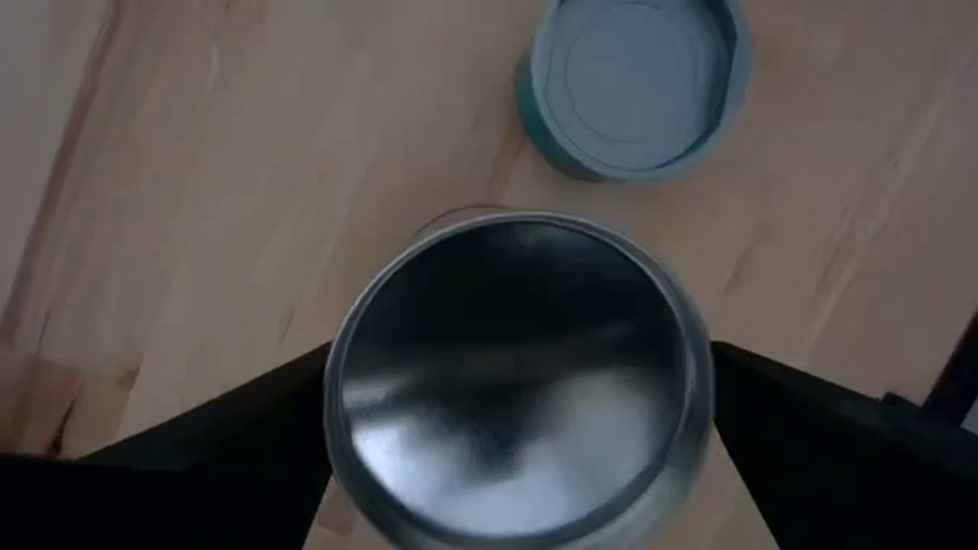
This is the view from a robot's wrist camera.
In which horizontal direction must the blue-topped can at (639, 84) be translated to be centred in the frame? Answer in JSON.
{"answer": "left"}
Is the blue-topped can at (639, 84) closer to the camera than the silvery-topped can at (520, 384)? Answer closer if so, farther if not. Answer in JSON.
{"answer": "farther"}
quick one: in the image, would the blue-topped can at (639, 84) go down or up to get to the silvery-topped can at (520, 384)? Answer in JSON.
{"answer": "down"}
